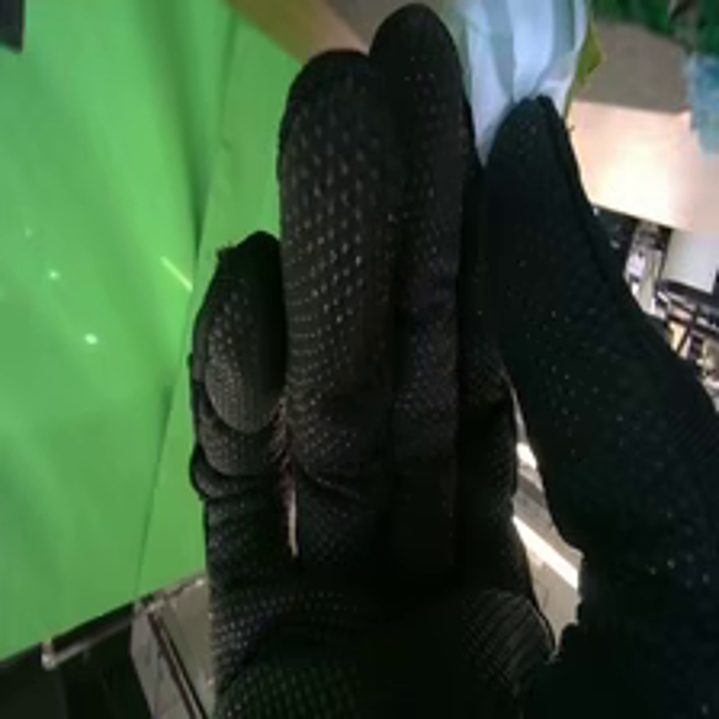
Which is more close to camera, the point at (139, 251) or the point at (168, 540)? the point at (139, 251)
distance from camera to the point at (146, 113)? 0.983 m
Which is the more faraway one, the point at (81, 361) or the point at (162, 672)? the point at (162, 672)
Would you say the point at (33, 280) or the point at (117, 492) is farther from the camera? the point at (117, 492)
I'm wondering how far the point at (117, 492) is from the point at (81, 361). 0.266 m
